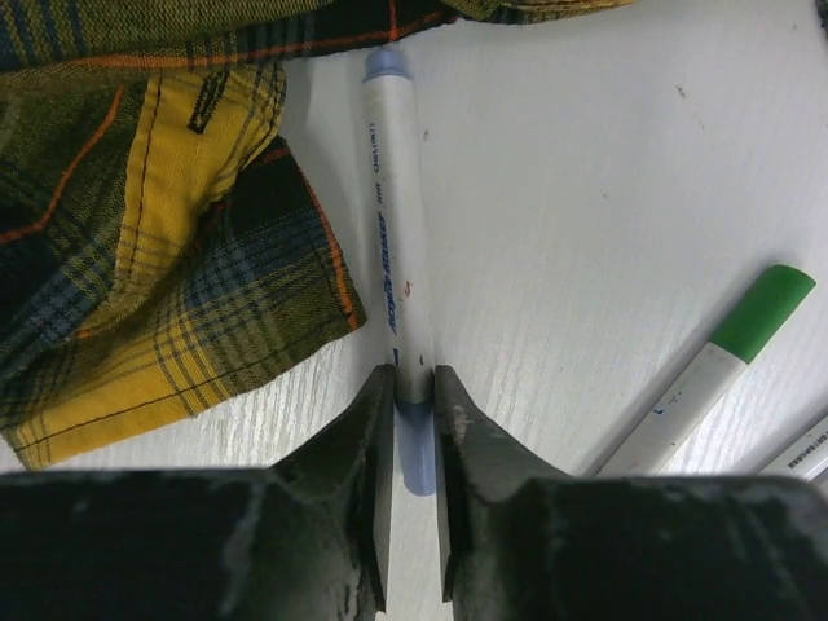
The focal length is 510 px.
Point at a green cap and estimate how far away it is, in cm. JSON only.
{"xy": [774, 296], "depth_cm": 14.5}
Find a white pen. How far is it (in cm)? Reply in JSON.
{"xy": [392, 135], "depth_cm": 12.9}
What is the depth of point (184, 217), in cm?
11.1
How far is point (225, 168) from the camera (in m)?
0.113
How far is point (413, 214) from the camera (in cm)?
13.3
